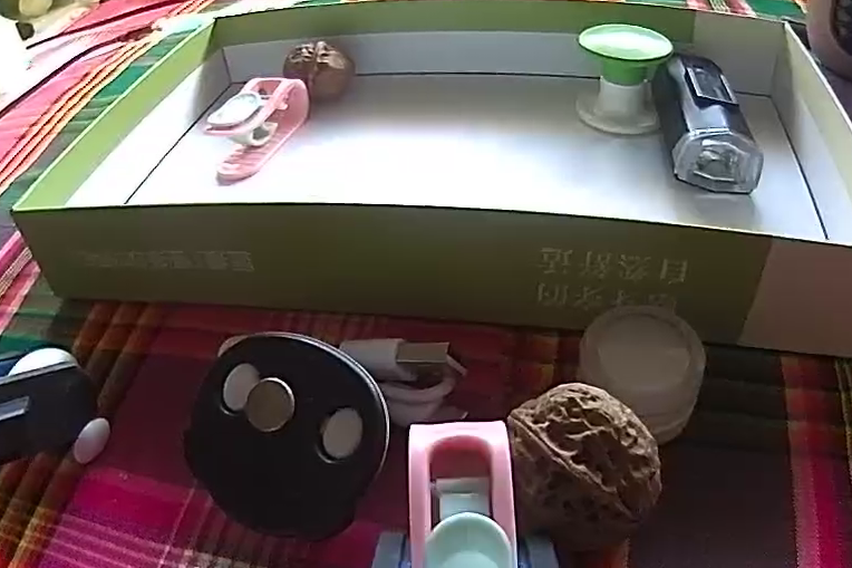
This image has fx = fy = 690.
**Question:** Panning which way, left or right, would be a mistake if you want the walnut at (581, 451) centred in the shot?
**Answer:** left

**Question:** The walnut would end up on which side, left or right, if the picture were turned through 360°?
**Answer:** right

